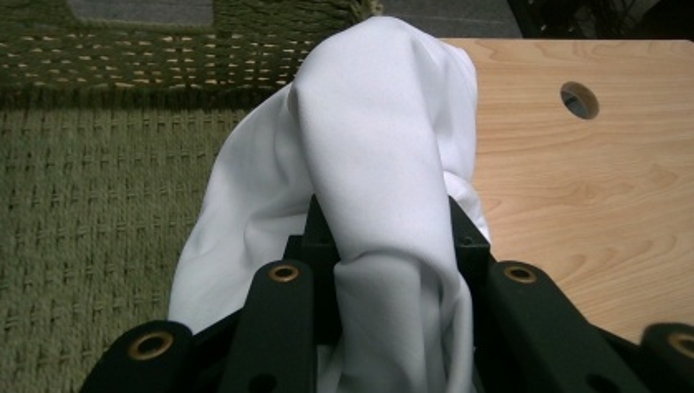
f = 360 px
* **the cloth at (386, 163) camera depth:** 7.7 centimeters
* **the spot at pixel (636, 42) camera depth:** 45.6 centimeters
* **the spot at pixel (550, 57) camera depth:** 40.9 centimeters
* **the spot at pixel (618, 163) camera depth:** 37.4 centimeters
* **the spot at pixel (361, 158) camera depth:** 7.7 centimeters
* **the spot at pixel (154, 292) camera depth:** 23.5 centimeters
